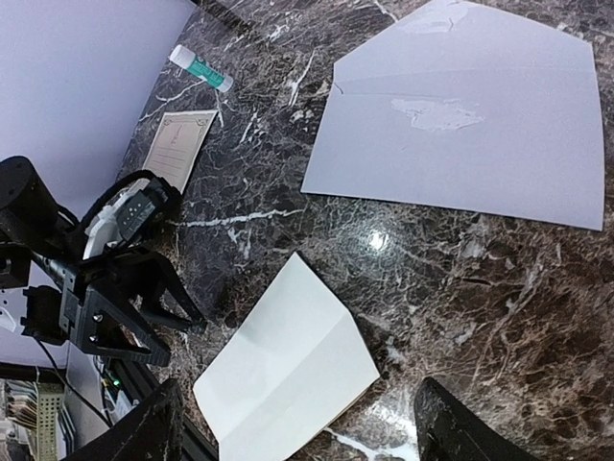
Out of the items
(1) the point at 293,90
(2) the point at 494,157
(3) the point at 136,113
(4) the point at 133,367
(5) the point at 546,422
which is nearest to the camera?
(5) the point at 546,422

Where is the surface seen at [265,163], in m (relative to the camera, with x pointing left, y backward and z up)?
(0.031, -0.312, 0.065)

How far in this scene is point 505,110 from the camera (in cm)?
17.7

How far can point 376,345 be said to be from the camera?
20.0cm

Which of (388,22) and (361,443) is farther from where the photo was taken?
(388,22)

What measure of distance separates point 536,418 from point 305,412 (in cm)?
15.4

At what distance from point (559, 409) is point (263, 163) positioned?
307 mm

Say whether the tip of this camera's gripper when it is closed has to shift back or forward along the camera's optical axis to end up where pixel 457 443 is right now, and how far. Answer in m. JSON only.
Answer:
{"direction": "back", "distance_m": 0.031}

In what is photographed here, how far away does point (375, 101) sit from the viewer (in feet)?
0.801

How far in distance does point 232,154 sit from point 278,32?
174 millimetres

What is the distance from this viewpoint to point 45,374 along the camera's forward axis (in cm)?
58.1

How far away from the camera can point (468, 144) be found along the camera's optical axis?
0.190 metres

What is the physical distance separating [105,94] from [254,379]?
656 mm

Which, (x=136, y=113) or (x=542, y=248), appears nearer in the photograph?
(x=542, y=248)

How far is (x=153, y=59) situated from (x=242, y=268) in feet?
2.040

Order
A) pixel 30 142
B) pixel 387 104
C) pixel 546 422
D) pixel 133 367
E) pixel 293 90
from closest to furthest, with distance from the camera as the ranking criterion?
pixel 546 422 < pixel 387 104 < pixel 293 90 < pixel 133 367 < pixel 30 142

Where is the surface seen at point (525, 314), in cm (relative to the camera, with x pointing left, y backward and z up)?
(-12.5, -14.7, -4.6)

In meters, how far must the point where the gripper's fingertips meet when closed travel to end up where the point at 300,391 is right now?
0.145

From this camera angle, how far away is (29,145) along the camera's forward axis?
493mm

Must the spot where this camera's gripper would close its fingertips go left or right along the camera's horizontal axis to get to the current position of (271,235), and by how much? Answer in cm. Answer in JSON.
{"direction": "left", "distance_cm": 2.3}

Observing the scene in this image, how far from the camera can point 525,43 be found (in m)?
0.172

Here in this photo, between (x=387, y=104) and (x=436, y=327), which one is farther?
(x=387, y=104)

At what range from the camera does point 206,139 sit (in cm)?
39.9

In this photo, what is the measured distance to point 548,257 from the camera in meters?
0.146

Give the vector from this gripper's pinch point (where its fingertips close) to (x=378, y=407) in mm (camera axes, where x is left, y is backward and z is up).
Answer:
(-51, -93, -61)

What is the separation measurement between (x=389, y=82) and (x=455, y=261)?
0.152 m

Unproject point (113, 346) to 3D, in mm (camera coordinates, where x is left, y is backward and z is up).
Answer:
(146, -222, -91)
